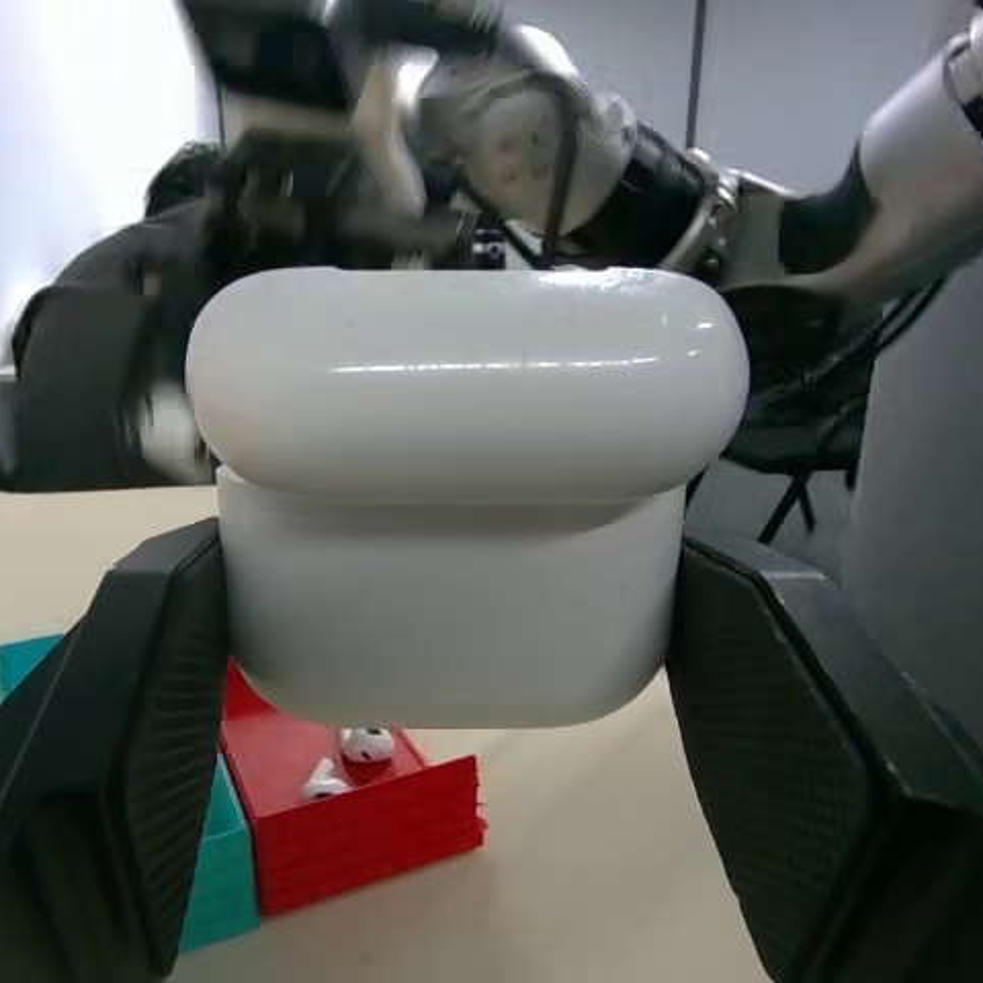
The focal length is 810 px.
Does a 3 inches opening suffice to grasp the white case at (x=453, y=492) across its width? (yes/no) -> yes
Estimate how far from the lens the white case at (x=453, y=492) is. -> approximately 3.1 inches
